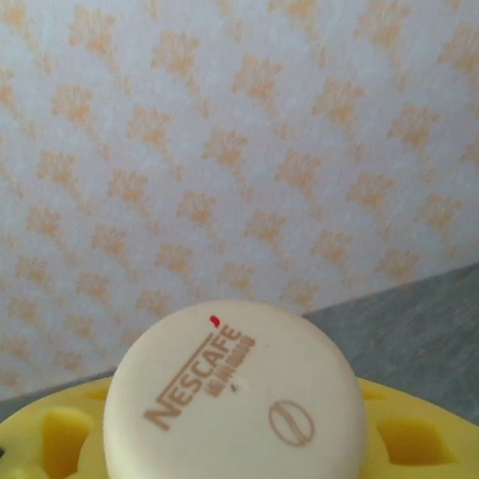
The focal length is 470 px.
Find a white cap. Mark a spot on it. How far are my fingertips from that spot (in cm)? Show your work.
Where the fingertips would meet: at (245, 396), depth: about 9.3 cm
White cap: at (234, 409), depth: about 5.9 cm
Forward = object depth - fingertip depth = 5.9 - 9.3 = -3.4 cm
Right of the fingertips: about -0.2 cm
Down from the fingertips: about -1.1 cm
Distance = sqrt(forward^2 + right^2 + down^2) = sqrt((-3.4)^2 + (-0.2)^2 + (-1.1)^2) = 3.6 cm
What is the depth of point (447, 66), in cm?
50.4
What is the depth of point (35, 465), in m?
0.06
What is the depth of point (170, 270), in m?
0.69
